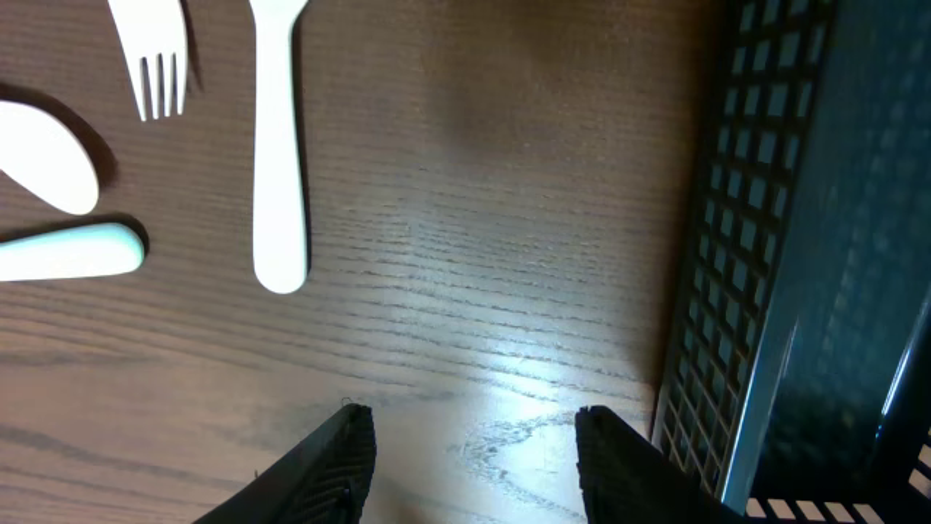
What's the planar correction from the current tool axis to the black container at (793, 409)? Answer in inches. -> Move the gripper 5.7 inches right and 3.1 inches down.
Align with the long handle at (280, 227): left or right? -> The answer is left.
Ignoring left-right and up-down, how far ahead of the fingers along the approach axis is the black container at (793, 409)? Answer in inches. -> The black container at (793, 409): 3.5 inches.
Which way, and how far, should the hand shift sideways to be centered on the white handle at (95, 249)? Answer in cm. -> Approximately 15.6 centimetres left.
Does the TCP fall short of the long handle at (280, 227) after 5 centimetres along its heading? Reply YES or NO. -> YES
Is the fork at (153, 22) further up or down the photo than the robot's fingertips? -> In the photo, the fork at (153, 22) appears further up.
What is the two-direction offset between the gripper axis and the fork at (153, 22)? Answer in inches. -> In the tool frame, pointing the fingers straight at the fork at (153, 22) calls for a shift of 4.5 inches left and 3.0 inches up.
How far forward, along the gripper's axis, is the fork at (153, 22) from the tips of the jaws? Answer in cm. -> About 12.0 centimetres.
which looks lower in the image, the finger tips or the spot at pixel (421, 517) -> The spot at pixel (421, 517) is lower in the image.
